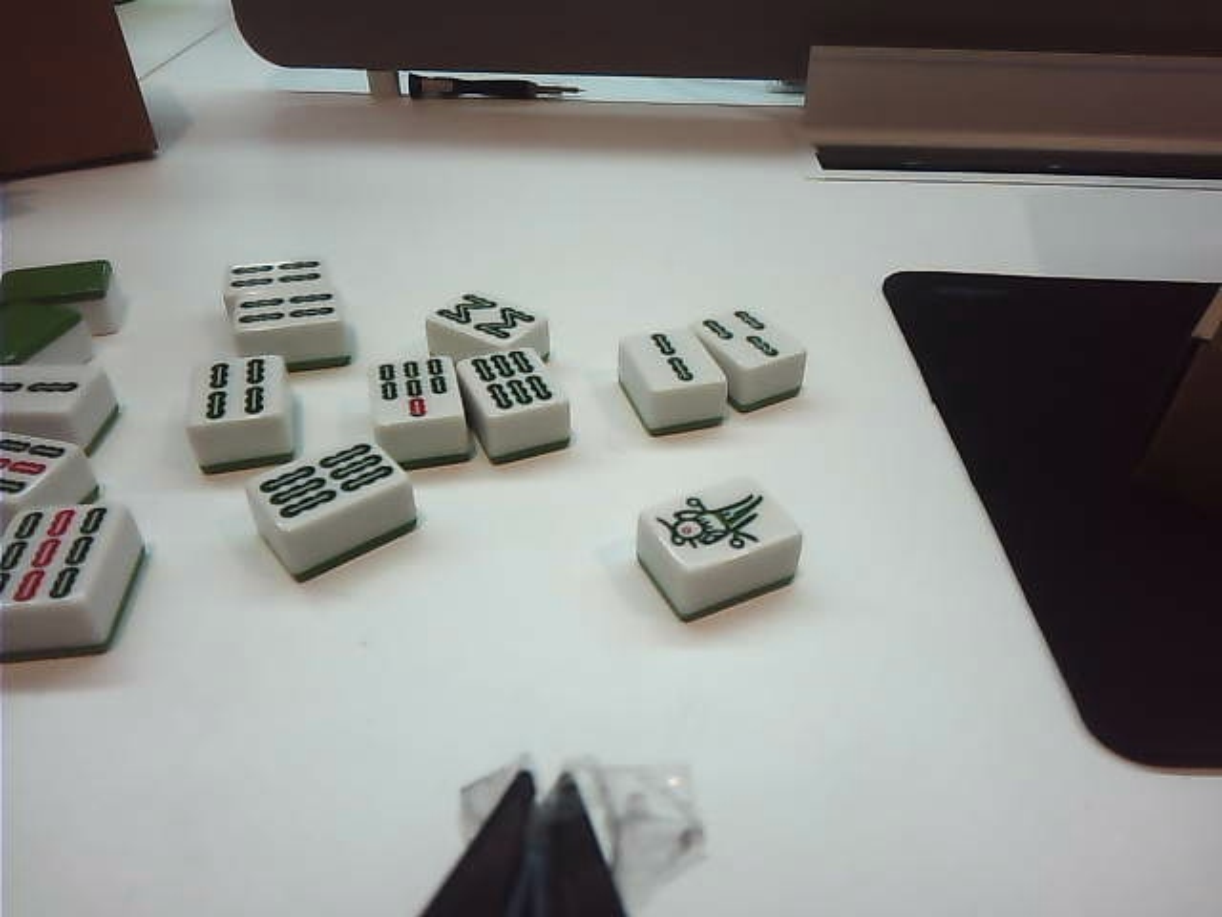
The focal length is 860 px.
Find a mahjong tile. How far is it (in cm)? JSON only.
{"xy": [718, 545], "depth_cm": 26.3}
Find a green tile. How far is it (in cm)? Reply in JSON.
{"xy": [79, 281], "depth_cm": 38.5}
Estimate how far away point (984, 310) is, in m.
0.426
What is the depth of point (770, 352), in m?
0.352
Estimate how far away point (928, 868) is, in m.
0.208
